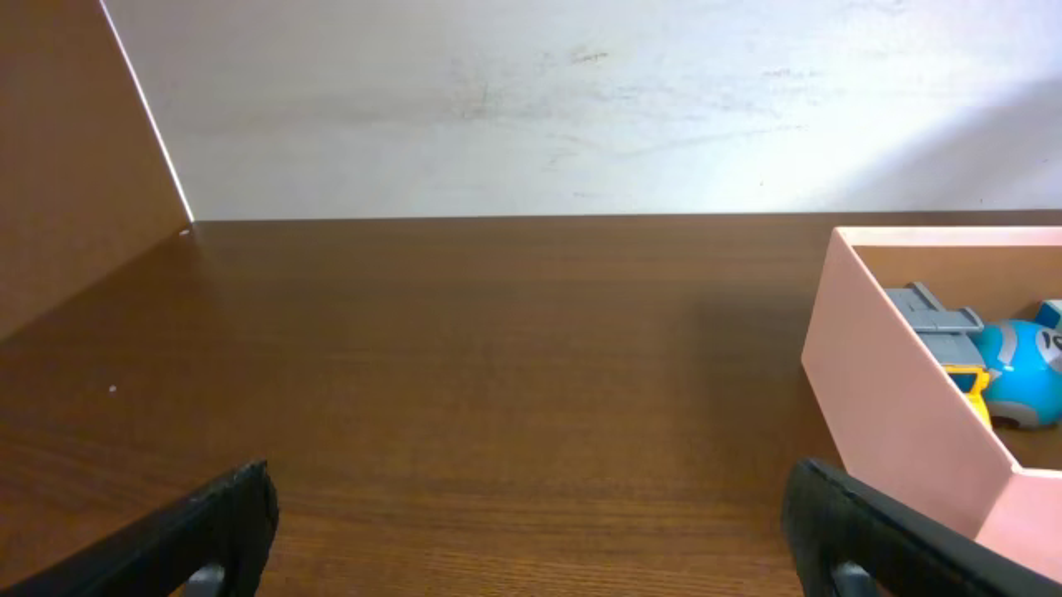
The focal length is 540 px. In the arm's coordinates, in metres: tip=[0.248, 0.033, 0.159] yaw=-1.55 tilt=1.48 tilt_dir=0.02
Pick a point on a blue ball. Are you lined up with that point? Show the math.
Blue ball: at (1019, 345)
Going straight down, the gripper lands: below the picture
Offset right in the picture ≈ 0.258 m
Offset up in the picture ≈ 0.170 m
Picture right, in the arm's axes = (cos(yaw), sin(yaw)) = (cos(-1.55), sin(-1.55)) = (0.021, -1.000)
Picture up, in the arm's axes = (-sin(yaw), cos(yaw)) = (1.000, 0.021)
Move = offset right × picture right + offset up × picture up = 0.258 × (0.021, -1.000) + 0.170 × (1.000, 0.021) = (0.175, -0.254) m
New position = tip + move = (0.248, 0.033) + (0.175, -0.254) = (0.423, -0.221) m
Distance to move = √(0.175² + (-0.254)²) = 0.308 m
Lined up (within 0.02 m)? 0.308 ≥ 0.02, so no
